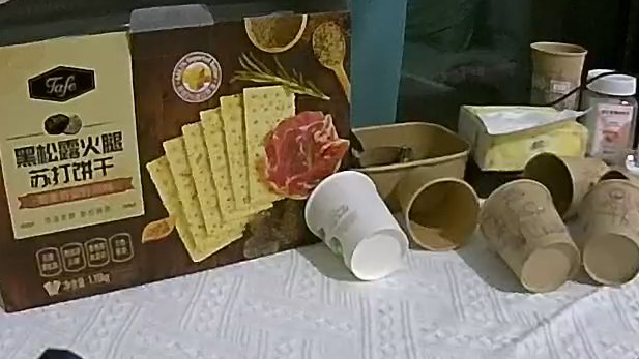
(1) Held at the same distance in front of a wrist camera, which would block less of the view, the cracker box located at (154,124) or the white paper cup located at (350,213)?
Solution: the white paper cup
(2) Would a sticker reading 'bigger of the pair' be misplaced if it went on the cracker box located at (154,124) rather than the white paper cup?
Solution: no
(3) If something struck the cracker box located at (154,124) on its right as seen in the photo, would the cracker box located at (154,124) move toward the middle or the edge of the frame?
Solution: the edge
